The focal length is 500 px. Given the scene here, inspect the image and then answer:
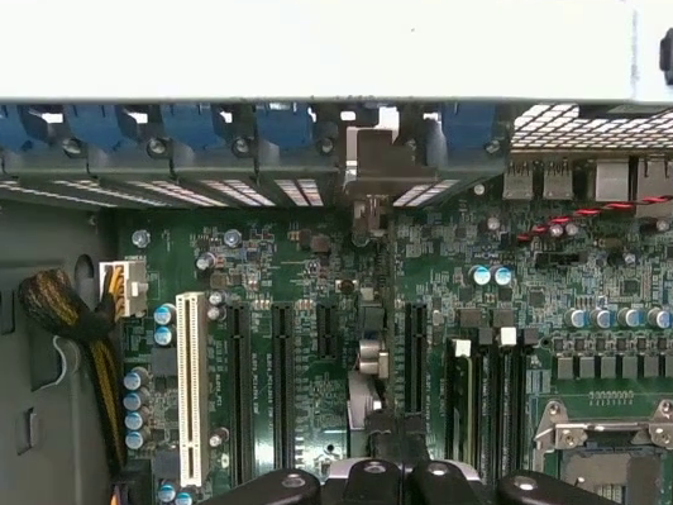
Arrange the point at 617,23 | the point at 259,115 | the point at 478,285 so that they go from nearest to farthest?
1. the point at 617,23
2. the point at 259,115
3. the point at 478,285

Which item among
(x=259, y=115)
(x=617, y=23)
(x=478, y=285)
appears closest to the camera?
(x=617, y=23)

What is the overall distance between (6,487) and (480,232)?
0.207 meters

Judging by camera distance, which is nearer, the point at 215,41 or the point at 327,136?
the point at 215,41

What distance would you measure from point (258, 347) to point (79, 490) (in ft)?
0.305

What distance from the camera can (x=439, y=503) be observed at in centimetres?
9.2

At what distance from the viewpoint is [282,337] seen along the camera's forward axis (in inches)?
8.87

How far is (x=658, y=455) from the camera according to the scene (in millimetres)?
228

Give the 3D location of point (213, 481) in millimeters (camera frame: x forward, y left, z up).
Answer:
(229, 57, -107)

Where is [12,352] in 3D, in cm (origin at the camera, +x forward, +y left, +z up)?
(16.8, 10.8, -3.3)

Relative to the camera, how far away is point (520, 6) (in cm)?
8.1

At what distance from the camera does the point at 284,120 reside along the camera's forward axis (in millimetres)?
110

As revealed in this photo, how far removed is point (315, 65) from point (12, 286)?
14.3cm

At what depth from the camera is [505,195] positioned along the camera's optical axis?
0.703 ft

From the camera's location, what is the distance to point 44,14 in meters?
0.081

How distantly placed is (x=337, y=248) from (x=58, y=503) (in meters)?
0.151

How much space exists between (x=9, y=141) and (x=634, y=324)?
24.2 centimetres

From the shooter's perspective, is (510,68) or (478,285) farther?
(478,285)

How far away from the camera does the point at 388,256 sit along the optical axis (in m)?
0.229

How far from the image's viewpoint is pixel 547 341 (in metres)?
0.230

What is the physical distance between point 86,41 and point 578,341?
0.227 meters

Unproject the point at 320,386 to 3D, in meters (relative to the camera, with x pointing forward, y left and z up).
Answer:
(0.231, 0.007, -0.063)

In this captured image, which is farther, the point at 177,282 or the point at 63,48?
the point at 177,282
